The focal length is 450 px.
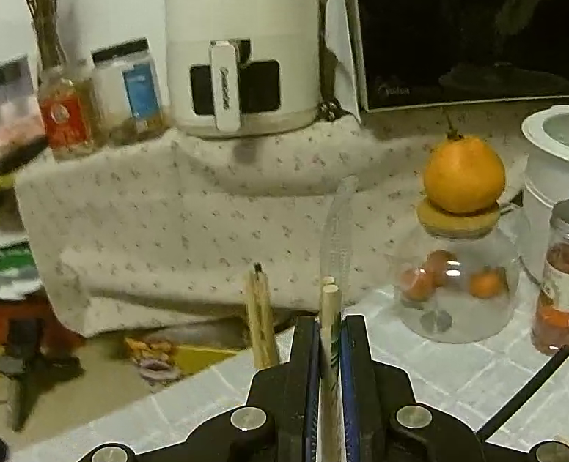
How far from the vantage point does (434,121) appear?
59.7cm

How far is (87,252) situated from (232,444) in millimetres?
708

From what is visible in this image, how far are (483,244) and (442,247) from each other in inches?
1.59

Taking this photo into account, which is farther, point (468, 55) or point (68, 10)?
point (68, 10)

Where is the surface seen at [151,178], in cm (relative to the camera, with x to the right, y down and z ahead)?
(-20.0, -7.7, 65.4)

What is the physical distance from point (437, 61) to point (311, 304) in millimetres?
391

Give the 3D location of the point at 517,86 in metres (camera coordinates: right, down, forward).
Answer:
(0.311, -0.196, 0.530)

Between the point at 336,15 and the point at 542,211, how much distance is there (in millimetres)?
379

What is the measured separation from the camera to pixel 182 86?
24.52 inches

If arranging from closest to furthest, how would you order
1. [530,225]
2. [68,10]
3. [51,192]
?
[530,225] < [51,192] < [68,10]

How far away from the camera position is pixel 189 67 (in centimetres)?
60.0

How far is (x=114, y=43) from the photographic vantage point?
32.28 inches

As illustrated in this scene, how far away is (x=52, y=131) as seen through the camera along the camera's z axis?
0.642 metres

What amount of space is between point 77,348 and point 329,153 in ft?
2.268

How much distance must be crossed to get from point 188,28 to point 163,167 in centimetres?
20.5

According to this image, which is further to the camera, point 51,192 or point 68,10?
point 68,10

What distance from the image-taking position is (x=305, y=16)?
59.6cm

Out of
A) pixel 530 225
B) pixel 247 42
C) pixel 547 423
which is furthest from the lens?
pixel 247 42

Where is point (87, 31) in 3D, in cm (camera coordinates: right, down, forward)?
(-41.7, -40.4, 80.6)

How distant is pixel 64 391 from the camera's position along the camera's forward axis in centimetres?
79.2

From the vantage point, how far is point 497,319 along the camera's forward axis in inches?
16.56

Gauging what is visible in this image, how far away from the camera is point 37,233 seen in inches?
26.77

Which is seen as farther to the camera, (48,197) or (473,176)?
(48,197)
